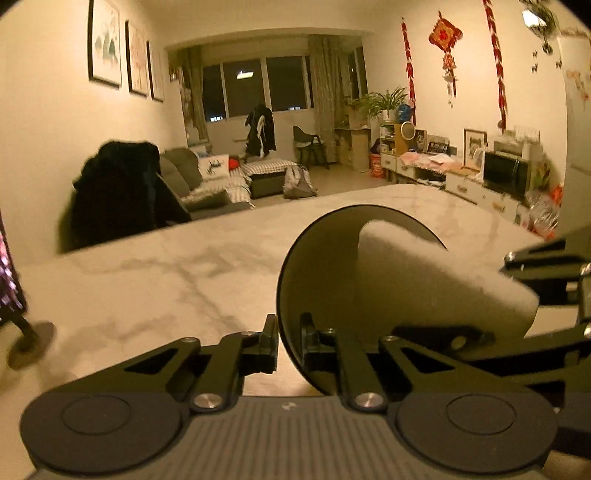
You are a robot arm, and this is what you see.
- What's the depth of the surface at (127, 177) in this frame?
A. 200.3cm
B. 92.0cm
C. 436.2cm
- B
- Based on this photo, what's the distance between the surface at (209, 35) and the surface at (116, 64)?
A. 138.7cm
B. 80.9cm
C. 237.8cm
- C
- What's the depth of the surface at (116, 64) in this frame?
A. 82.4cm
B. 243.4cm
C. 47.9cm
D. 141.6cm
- D
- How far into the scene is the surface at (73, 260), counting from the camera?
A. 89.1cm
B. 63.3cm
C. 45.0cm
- C
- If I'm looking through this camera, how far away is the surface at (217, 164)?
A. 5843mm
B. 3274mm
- B
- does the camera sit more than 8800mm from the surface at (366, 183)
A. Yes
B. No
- B
